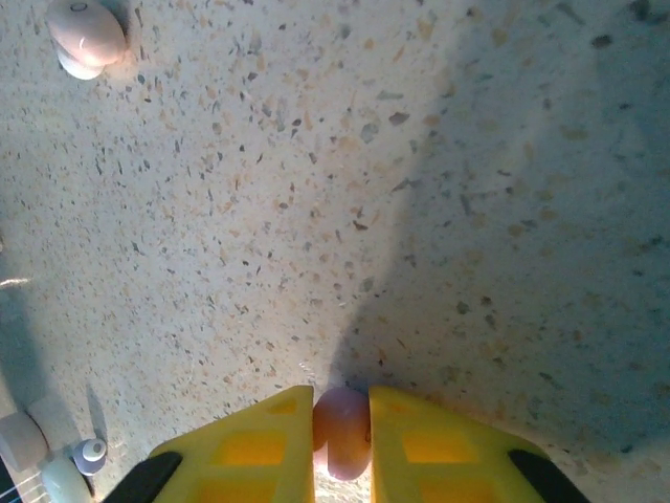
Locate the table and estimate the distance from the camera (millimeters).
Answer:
(440, 210), 72 millimeters

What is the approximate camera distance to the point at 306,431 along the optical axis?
0.229 feet

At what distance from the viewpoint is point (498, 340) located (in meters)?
0.073

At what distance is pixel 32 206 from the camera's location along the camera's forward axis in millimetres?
202

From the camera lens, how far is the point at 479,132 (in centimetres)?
6.4

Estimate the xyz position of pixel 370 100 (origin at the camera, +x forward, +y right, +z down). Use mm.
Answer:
(74, 6, -28)

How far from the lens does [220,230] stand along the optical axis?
0.370 feet

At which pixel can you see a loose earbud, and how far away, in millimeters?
[86,37], 105 millimeters

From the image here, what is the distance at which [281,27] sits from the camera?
0.081 meters

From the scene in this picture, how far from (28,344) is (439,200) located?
33.9 cm

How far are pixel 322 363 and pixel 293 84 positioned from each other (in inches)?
2.57

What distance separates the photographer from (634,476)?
6.5 centimetres

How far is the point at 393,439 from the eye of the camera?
6.7cm

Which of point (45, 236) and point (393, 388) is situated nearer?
point (393, 388)

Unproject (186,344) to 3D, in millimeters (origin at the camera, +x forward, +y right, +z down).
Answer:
(145, -53, 31)

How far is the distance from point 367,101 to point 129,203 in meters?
0.102

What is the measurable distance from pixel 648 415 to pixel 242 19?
0.103 m

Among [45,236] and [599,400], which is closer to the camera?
[599,400]

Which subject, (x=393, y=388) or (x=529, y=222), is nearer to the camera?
(x=529, y=222)
